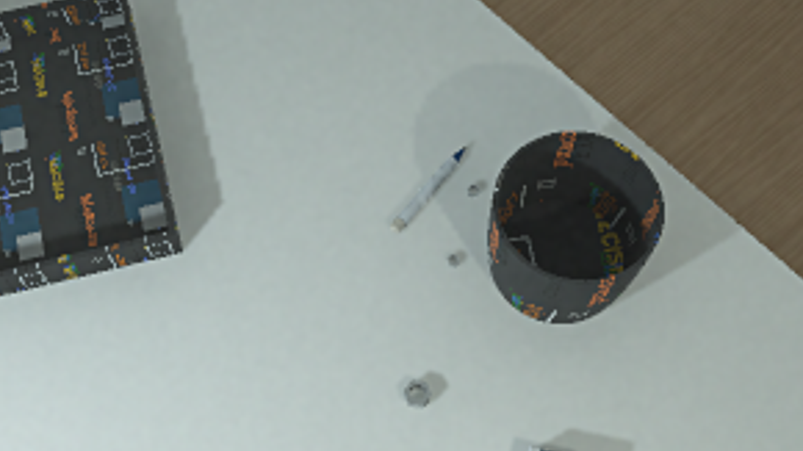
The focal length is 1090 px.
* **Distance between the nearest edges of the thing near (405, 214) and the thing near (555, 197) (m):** 0.058 metres
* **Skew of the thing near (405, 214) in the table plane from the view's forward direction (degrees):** 35°
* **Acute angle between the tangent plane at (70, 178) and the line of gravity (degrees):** 90°
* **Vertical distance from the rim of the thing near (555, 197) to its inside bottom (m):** 0.098 metres
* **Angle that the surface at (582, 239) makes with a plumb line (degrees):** 90°
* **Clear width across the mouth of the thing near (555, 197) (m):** 0.119 metres
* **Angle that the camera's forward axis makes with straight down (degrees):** 25°
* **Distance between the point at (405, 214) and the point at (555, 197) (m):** 0.126 metres
